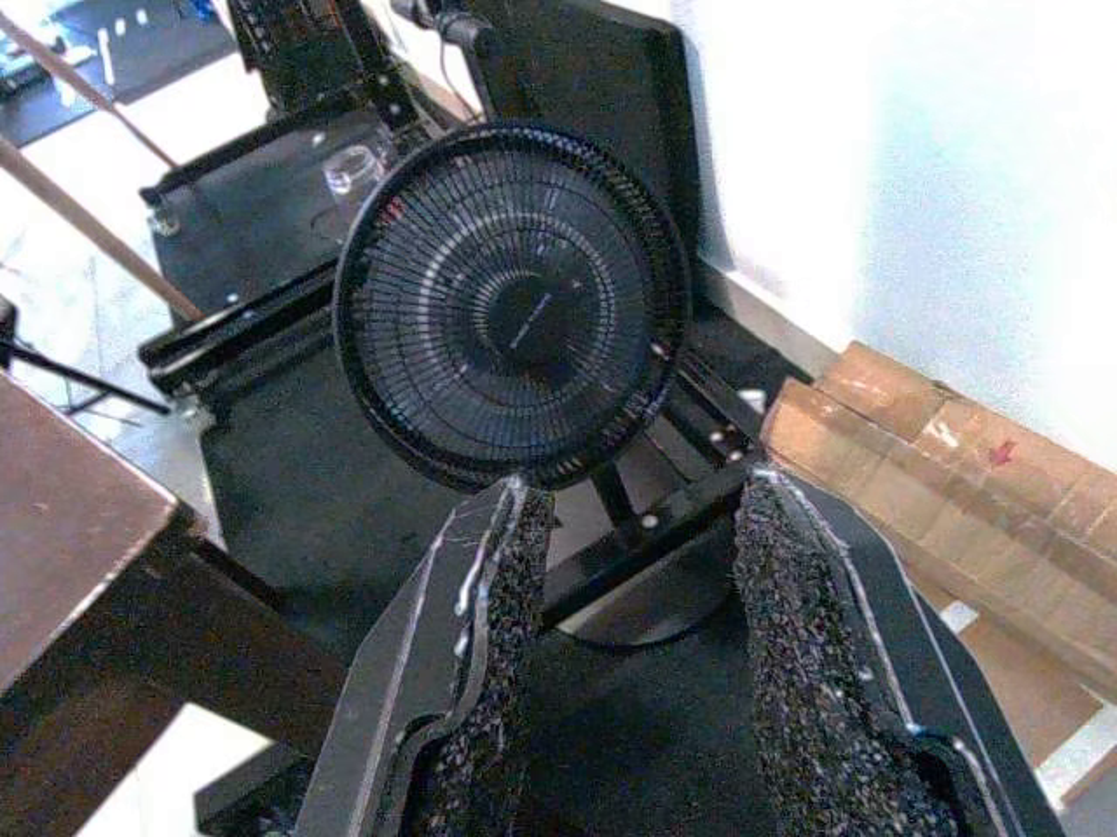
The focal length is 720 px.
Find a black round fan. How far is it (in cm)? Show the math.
Pixel: (513, 292)
Opposite edges: (387, 178), (633, 437)
Apparent span = √((633 − 387)² + (437 − 178)²) = 357 px
Physical span ≈ 33.2 cm
Distance from the camera = focal length × physical span ÷ apparent span = 720 × 33.2 ÷ 357 = 67.0 cm
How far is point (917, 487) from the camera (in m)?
0.687
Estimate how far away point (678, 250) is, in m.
0.674
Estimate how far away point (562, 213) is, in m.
0.649
